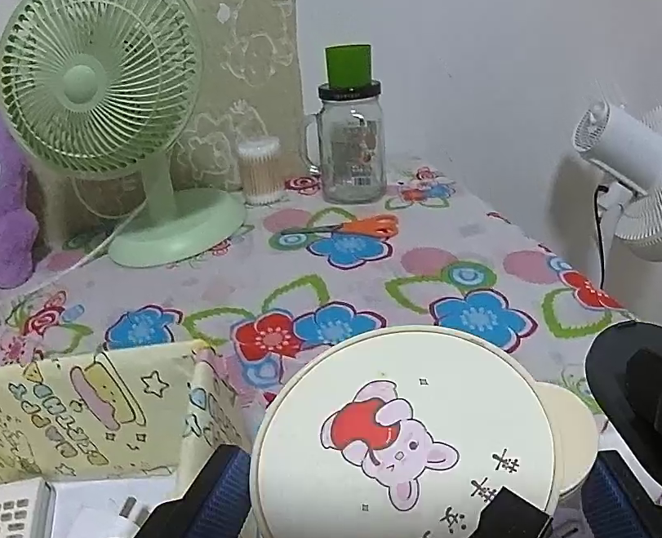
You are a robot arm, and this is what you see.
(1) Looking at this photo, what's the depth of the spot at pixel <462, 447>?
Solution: Roughly 102 mm.
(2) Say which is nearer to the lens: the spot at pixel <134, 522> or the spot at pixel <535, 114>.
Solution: Should be the spot at pixel <134, 522>.
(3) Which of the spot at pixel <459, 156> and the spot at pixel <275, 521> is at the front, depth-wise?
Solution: The spot at pixel <275, 521>.
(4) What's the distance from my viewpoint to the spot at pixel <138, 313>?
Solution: Its depth is about 443 mm.
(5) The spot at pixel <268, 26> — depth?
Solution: Close to 605 mm.
